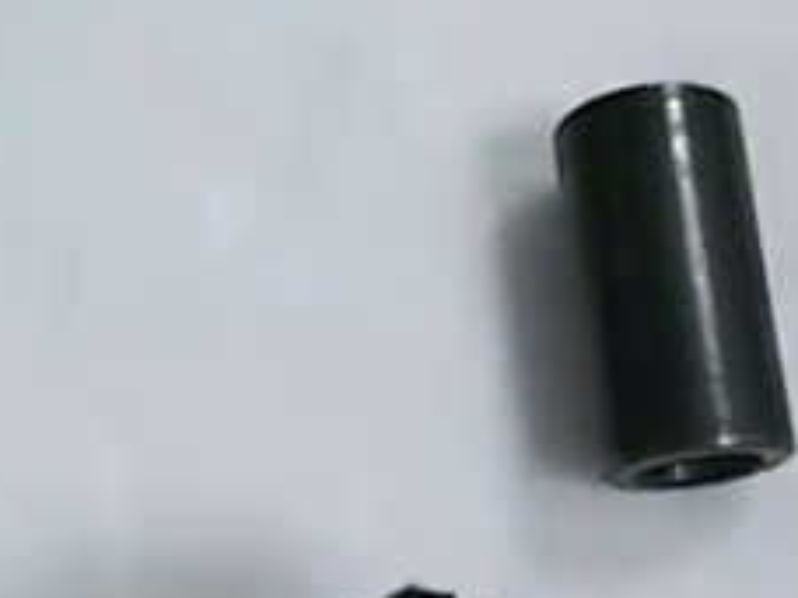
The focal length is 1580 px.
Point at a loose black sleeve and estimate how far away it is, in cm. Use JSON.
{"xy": [677, 288], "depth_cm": 14.9}
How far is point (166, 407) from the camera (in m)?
0.16
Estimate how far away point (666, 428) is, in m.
0.15
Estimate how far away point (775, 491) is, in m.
0.16
